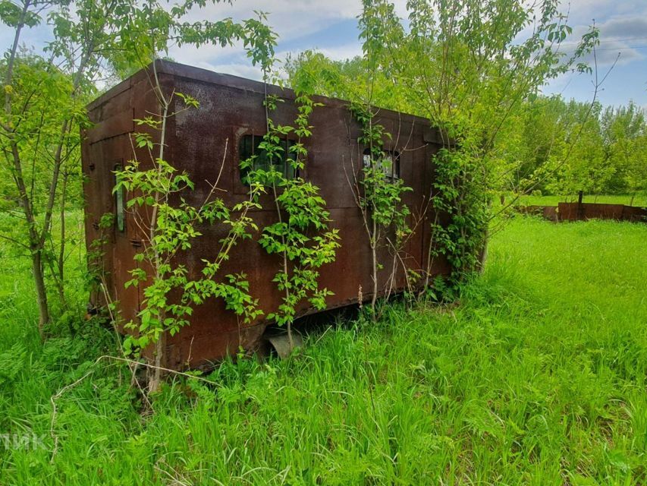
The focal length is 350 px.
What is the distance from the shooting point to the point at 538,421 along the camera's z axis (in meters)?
2.56

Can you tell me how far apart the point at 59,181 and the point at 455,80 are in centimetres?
542

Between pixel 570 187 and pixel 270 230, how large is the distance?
16.7 m

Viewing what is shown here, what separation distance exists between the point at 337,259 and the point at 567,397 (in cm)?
245

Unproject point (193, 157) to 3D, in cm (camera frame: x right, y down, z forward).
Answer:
(-105, -70, 290)

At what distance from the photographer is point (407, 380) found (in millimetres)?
3101

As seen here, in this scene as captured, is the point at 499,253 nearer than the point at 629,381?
No

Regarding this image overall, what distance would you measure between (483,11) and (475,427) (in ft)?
18.2

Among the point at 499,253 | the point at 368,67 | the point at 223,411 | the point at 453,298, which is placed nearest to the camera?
the point at 223,411

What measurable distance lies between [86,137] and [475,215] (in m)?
5.17

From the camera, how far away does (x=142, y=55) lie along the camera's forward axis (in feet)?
9.88

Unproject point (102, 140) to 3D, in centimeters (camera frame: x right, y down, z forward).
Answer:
(-225, -105, 366)

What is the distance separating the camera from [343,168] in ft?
12.9

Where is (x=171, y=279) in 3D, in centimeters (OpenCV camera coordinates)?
(-115, 28, 270)

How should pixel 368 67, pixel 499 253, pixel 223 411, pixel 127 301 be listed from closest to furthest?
pixel 223 411 < pixel 127 301 < pixel 368 67 < pixel 499 253

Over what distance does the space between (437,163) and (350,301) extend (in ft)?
7.70

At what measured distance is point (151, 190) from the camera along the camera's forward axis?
2.54 metres

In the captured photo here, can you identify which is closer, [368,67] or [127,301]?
[127,301]

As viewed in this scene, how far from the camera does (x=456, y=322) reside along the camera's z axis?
4222mm

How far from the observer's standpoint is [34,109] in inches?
130

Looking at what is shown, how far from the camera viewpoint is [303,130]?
3395 millimetres

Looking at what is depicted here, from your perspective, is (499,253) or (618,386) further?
(499,253)

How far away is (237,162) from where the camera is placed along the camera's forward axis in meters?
3.13
